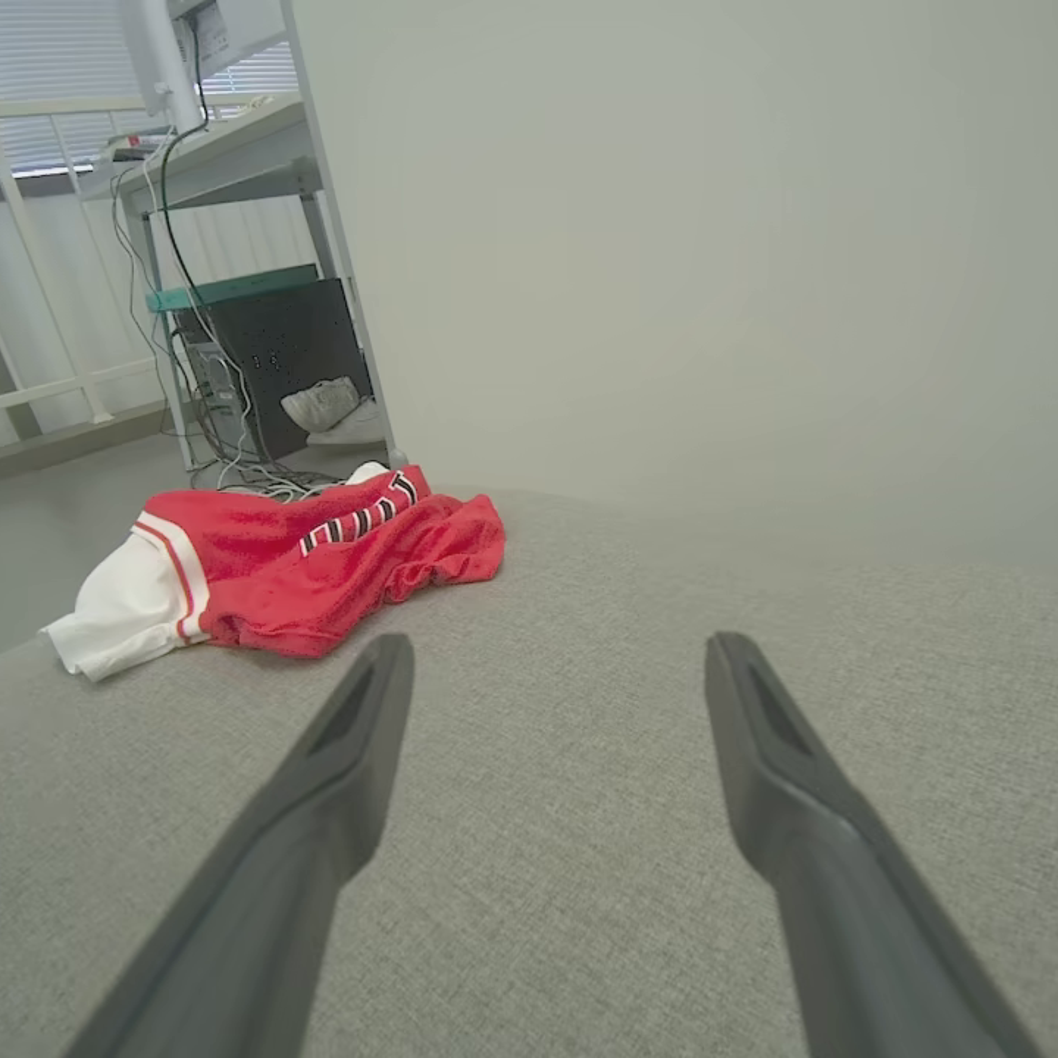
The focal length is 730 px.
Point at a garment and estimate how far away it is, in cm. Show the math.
Position in the image: (359, 545)
Opposite edges: (78, 596), (503, 539)
Apparent size = √((503 − 78)² + (596 − 539)²) = 429 px
Actual size ≈ 24.4 cm
Distance from the camera = focal length × actual size / apparent size = 730 × 24.4 / 429 = 41.5 cm
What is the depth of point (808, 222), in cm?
63.6
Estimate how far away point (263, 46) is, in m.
1.208
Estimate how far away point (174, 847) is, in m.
0.262
